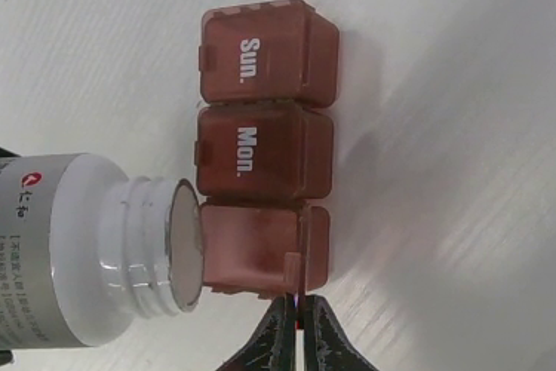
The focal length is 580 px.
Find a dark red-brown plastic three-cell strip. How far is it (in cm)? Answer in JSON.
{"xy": [266, 54], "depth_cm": 16.9}
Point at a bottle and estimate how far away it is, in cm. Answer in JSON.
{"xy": [18, 251], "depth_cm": 13.0}
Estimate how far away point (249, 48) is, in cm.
17.1
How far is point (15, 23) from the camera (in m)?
0.248
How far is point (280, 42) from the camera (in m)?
0.167
